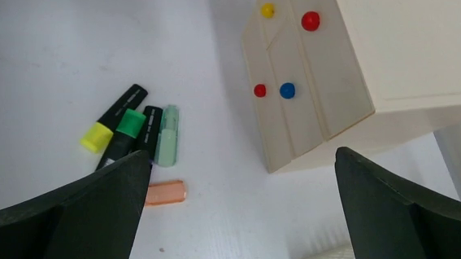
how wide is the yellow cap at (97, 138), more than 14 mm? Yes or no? yes
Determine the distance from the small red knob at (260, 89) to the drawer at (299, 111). 10.3 cm
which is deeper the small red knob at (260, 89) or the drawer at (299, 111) the small red knob
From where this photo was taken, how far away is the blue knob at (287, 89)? 36.6 cm
